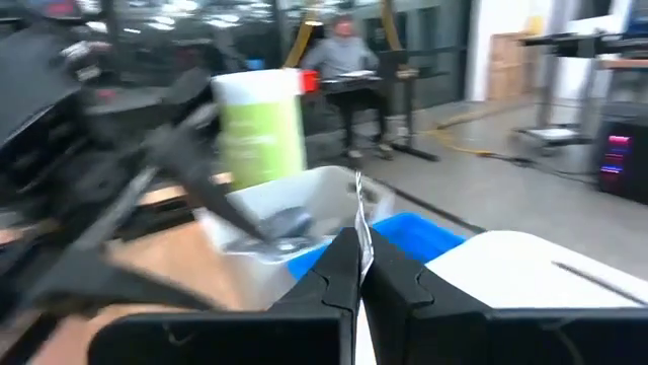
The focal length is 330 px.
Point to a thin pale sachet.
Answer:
(359, 207)

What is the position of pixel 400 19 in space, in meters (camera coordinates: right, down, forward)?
(0.890, -2.052, 4.117)

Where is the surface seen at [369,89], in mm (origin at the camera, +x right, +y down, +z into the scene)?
(356, -842, 2983)

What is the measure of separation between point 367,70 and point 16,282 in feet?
9.817

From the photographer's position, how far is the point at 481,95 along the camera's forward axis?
483.7 centimetres

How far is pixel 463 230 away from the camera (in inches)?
79.28

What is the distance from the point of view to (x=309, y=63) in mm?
2863

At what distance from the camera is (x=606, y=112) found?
2.306 metres

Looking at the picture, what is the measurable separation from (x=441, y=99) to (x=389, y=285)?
5.043 metres

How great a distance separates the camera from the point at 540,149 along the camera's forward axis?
313.6 centimetres

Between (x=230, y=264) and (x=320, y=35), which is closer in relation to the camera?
(x=230, y=264)

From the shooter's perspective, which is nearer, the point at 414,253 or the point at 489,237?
the point at 489,237

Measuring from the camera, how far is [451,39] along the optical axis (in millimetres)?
4453

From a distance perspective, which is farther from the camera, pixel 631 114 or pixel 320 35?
pixel 320 35

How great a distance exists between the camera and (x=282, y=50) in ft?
11.901

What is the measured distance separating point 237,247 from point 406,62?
2719 millimetres

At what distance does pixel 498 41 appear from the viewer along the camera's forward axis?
458.4 cm

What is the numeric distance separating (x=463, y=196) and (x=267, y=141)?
89.93 inches
